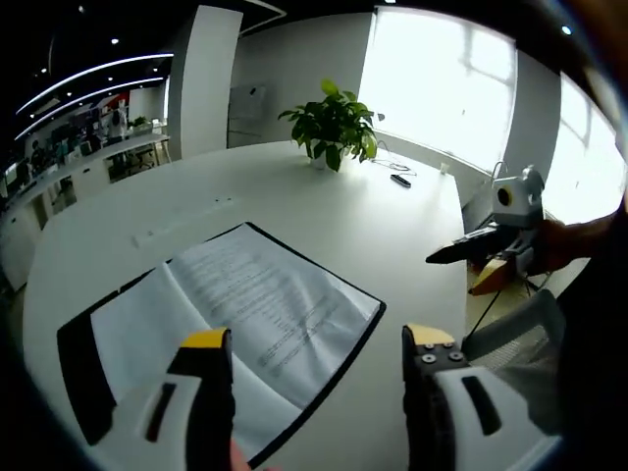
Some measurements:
How far into the scene is the spot at pixel <277, 250>, counting from the camera?
(a) 55.2 centimeters
(b) 85.5 centimeters
(c) 35.7 centimeters
(d) 23.0 centimeters
c

Which is further off, the spot at pixel <377, 248> or the spot at pixel <241, 120>?
(a) the spot at pixel <241, 120>
(b) the spot at pixel <377, 248>
a

Estimate the distance between the camera and the spot at pixel <159, 251>.
(a) 8.4 centimeters
(b) 4.4 centimeters
(c) 30.7 centimeters
(d) 16.0 centimeters
c

does the spot at pixel <333, 110> exceed 50 centimeters in distance from the camera
(a) Yes
(b) No
a

What distance is the spot at pixel <370, 321> from the camera at?
(a) 12.1 centimeters
(b) 26.3 centimeters
b

